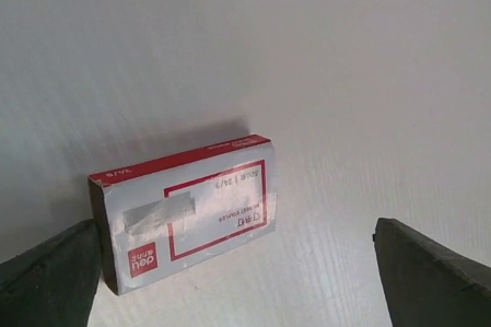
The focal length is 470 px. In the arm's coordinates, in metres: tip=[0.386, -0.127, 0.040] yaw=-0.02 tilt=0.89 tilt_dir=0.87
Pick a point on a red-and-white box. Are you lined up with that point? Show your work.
Red-and-white box: at (183, 206)
Going straight down, the gripper lands at: (206, 216)
Offset right in the picture ≈ -0.009 m
Offset up in the picture ≈ 0.006 m
Picture right, in the arm's axes = (cos(yaw), sin(yaw)) = (cos(-0.02), sin(-0.02)) = (1.000, -0.020)
Picture up, in the arm's axes = (-sin(yaw), cos(yaw)) = (0.020, 1.000)
Move = offset right × picture right + offset up × picture up = -0.009 × (1.000, -0.020) + 0.006 × (0.020, 1.000) = (-0.009, 0.006) m
New position = tip + move = (0.386, -0.127) + (-0.009, 0.006) = (0.377, -0.121) m
Length of the move = √((-0.009)² + 0.006²) = 0.011 m
Lined up (within 0.02 m)? 0.011 < 0.02, so yes
